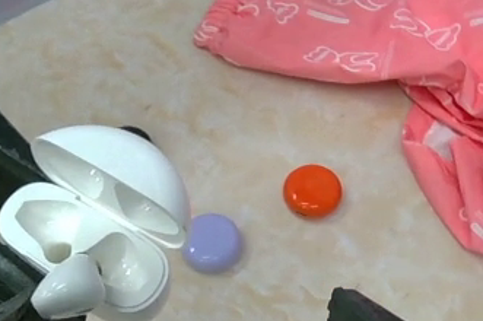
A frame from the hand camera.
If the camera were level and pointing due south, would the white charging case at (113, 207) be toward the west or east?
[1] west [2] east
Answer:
2
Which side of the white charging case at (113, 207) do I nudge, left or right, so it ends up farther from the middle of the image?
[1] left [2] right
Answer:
2
